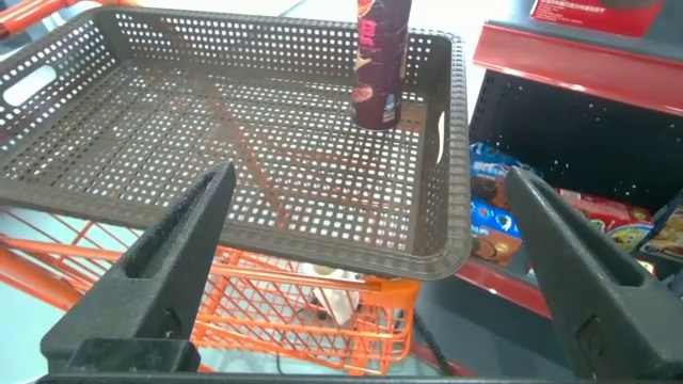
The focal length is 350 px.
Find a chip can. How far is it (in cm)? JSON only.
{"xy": [380, 64], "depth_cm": 35.7}
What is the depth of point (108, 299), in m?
0.07
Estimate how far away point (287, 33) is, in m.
0.48
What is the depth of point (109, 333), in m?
0.07
